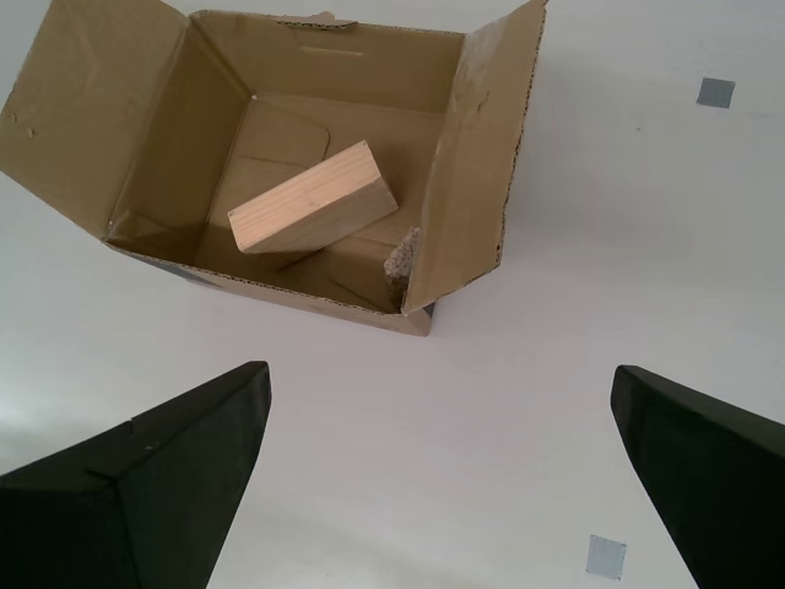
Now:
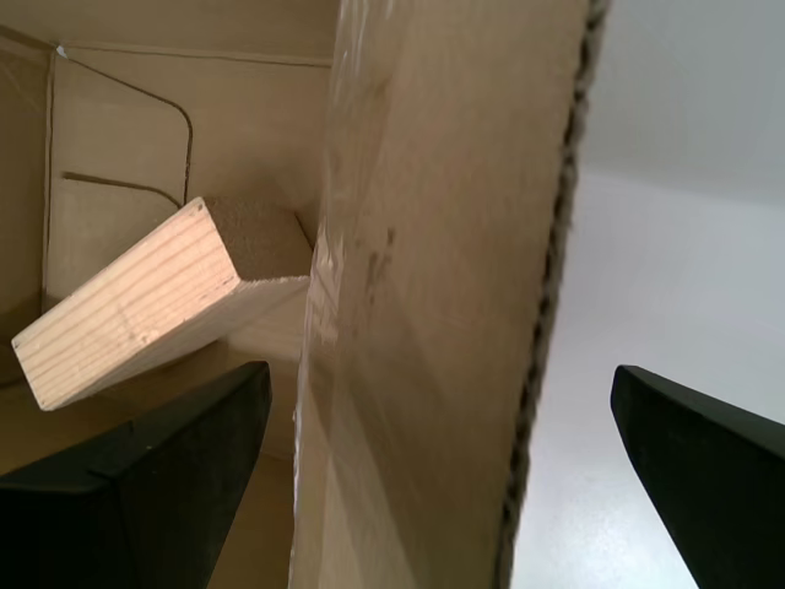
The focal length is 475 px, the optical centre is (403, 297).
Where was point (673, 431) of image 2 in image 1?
on the gripper
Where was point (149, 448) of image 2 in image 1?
on the gripper
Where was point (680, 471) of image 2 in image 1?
on the gripper
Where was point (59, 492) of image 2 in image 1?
on the gripper
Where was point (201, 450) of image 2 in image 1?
on the gripper
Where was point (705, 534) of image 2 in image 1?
on the gripper
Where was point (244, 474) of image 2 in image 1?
on the gripper
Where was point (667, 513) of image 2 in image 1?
on the gripper
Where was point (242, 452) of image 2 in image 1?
on the gripper
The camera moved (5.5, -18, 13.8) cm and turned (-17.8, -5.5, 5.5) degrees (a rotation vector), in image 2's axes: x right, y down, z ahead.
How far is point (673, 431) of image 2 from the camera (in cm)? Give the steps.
Match in image 1: it moves with the camera, so can't triangulate
Depth ≈ 8.5 cm
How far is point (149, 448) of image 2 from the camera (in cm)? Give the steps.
Match in image 1: it moves with the camera, so can't triangulate
Depth ≈ 6.3 cm
